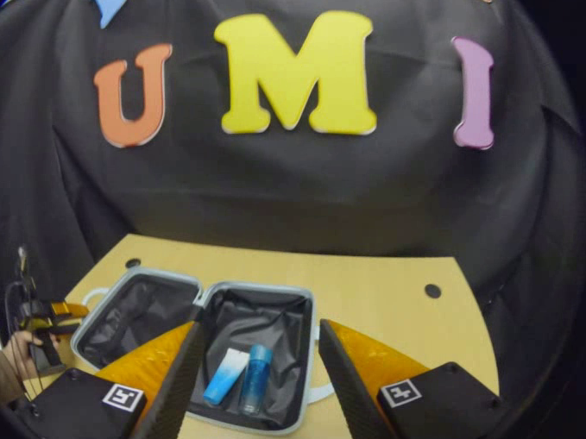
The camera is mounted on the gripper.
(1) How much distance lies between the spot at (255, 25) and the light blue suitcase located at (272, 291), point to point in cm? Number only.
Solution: 70.1
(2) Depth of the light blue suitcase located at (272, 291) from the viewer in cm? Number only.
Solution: 56.5
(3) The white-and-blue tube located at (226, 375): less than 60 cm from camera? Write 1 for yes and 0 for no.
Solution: 1
